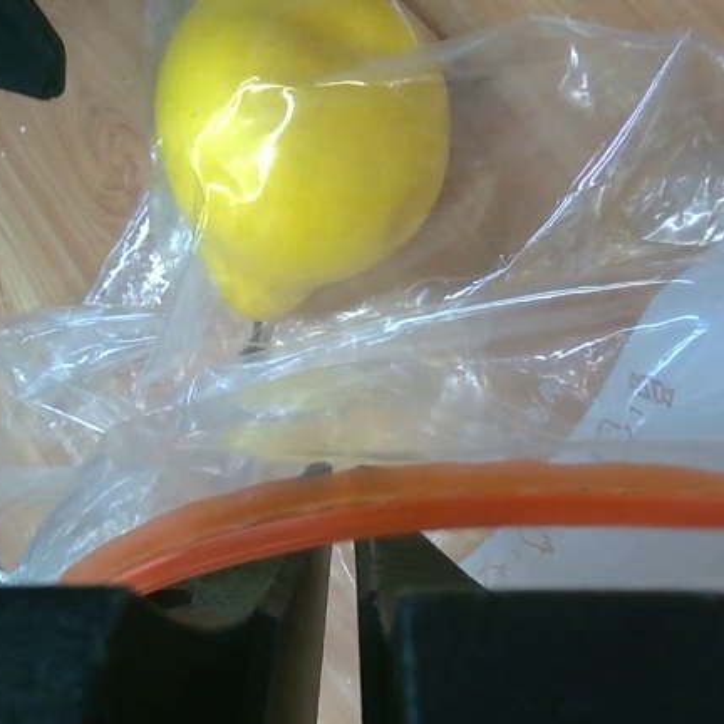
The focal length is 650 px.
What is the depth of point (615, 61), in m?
0.165
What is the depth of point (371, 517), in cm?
11.0
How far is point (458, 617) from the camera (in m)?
0.033
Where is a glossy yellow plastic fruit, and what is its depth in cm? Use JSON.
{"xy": [307, 160], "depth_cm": 14.5}
